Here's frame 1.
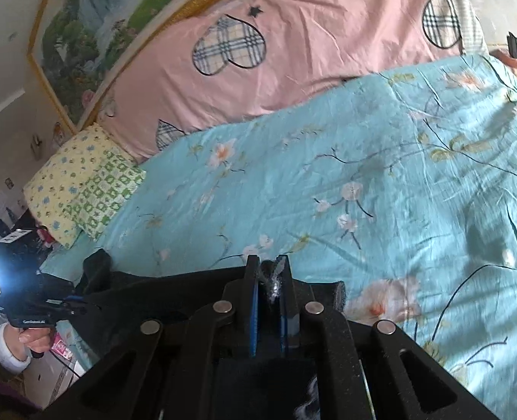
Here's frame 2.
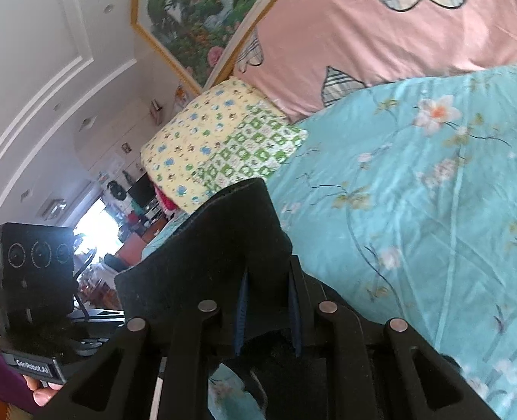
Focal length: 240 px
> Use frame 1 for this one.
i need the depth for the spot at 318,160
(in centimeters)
33.2 cm
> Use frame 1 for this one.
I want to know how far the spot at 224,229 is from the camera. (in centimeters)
34.5 cm
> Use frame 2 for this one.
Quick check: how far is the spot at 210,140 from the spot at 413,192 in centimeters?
69.0 cm
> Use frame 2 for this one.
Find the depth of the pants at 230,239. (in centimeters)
10.7 cm
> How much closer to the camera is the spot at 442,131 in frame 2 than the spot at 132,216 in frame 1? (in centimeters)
37.4 cm
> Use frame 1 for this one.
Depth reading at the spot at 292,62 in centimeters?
48.2 cm
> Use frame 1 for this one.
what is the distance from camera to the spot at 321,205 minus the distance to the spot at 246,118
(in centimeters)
-36.1 cm
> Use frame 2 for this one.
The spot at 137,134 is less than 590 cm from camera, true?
yep
